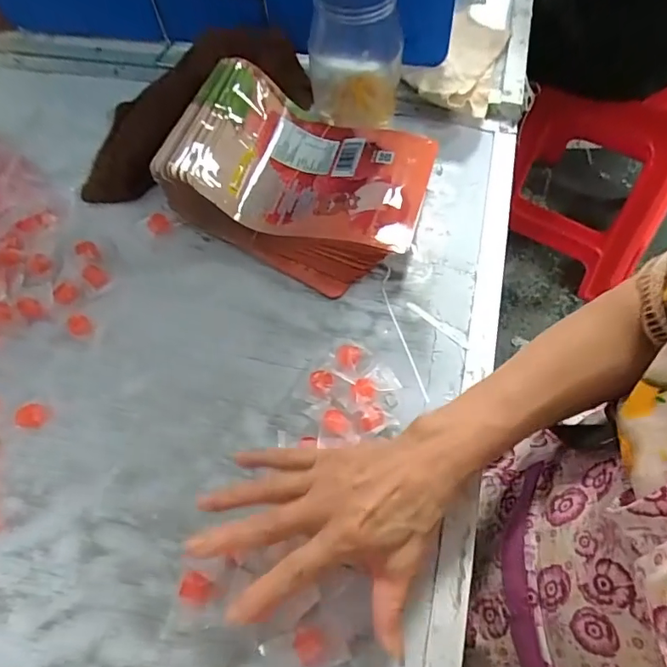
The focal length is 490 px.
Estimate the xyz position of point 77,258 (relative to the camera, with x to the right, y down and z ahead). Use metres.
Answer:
(-0.255, -0.074, 0.506)

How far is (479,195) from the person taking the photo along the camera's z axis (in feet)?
1.770

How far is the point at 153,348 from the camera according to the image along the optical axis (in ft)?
1.519

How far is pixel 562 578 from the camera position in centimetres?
31.5

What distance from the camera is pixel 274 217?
495 millimetres

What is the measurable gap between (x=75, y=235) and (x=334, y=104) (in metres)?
0.322

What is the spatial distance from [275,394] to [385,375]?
98mm

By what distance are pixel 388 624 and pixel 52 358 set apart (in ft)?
1.233

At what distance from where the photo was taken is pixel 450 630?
0.334 meters

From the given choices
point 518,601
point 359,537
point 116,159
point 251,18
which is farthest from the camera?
point 251,18

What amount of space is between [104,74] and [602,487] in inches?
28.38

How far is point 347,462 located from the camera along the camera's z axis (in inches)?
13.27

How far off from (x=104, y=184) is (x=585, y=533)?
549mm

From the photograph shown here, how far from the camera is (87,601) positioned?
36.2cm

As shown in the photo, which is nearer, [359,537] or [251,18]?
[359,537]

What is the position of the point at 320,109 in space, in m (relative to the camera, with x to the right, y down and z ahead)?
(-0.014, -0.263, 0.594)

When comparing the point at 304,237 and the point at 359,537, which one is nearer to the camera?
the point at 359,537

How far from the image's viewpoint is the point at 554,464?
381 mm

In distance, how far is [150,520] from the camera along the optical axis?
1.275 feet

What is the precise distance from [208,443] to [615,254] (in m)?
1.001

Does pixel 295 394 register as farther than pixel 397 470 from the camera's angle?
Yes

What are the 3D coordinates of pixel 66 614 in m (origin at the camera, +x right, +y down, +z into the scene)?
(-0.195, 0.206, 0.358)

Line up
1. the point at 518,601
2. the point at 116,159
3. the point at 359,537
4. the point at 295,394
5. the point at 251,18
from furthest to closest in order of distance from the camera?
the point at 251,18 → the point at 116,159 → the point at 295,394 → the point at 518,601 → the point at 359,537
